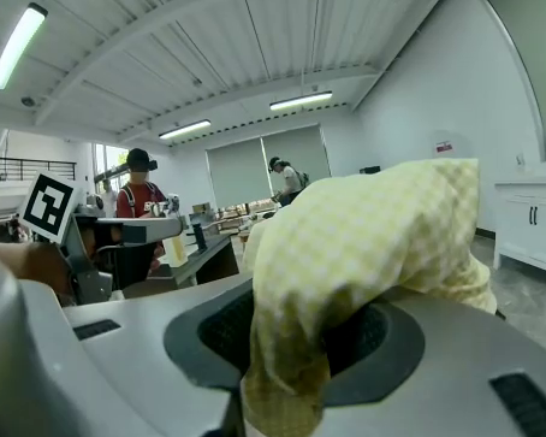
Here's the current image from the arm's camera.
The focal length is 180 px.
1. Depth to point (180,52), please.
154.9 centimeters.
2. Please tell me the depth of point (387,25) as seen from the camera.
123.4 centimeters.
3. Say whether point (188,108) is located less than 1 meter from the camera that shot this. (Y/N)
N.
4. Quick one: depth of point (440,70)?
113.2 centimeters.
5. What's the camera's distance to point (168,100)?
255.2 centimeters.
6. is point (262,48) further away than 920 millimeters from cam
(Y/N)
Y.
